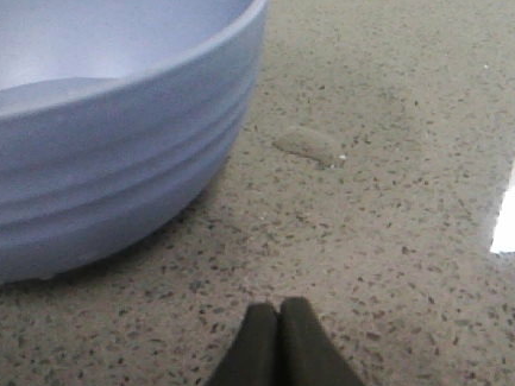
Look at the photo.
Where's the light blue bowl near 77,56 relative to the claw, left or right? Left, no doubt.
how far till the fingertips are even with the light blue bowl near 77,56 About 5.7 in.
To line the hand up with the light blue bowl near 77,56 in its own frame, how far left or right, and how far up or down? It's 3.2 in left and 1.5 in up.
